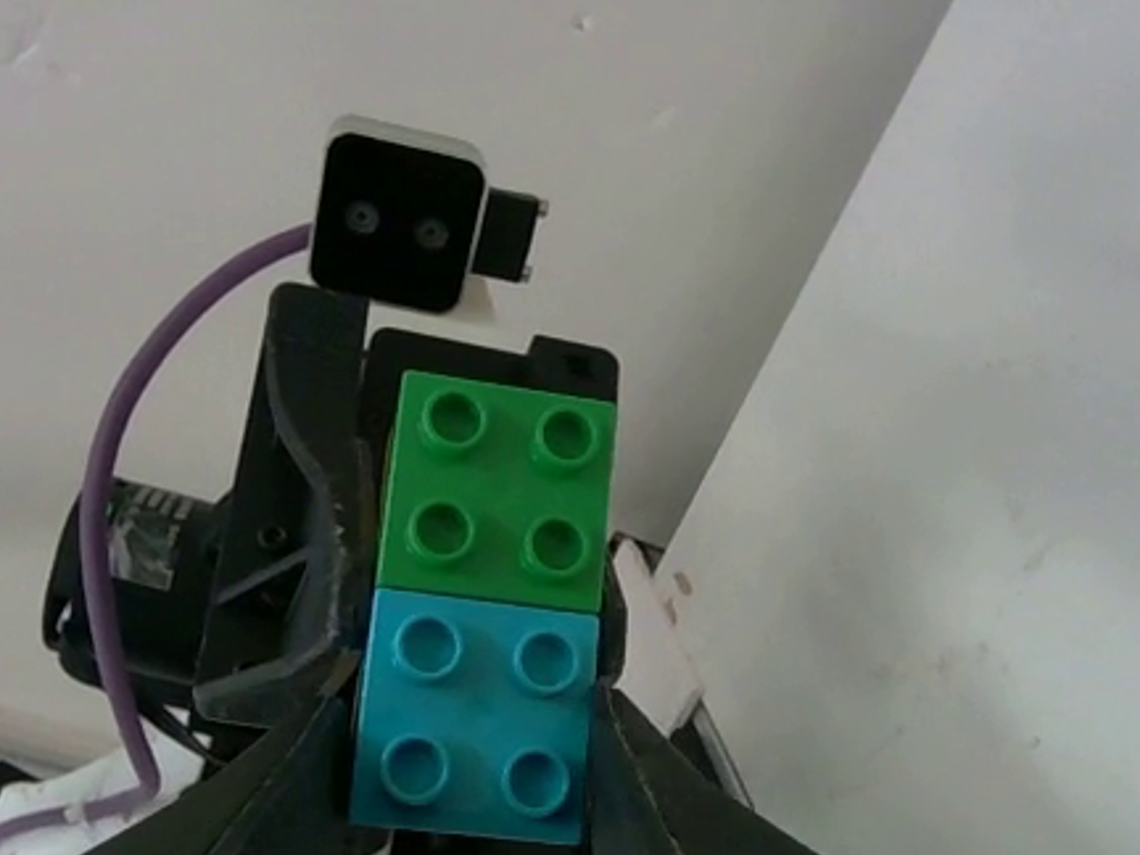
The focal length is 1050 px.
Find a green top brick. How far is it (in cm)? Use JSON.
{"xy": [497, 478], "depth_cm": 14.7}
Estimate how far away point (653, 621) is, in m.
0.62
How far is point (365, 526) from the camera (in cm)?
17.2
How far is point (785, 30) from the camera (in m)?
0.59
